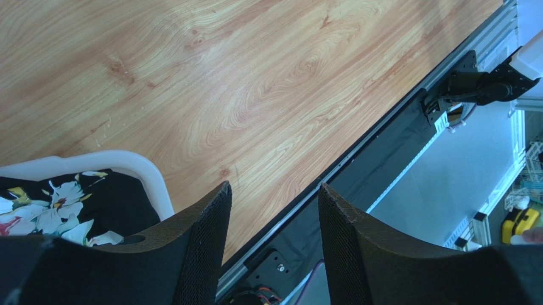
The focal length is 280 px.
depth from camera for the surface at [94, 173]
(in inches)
Approximately 7.6 inches
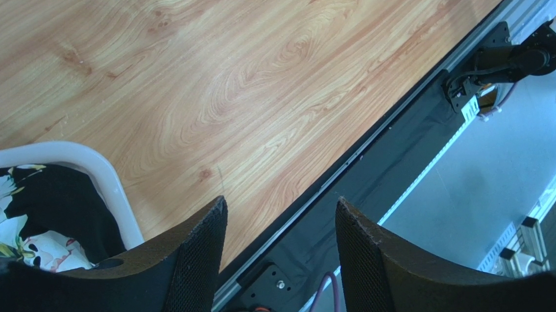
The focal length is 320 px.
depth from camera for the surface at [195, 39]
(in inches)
Approximately 13.6 inches
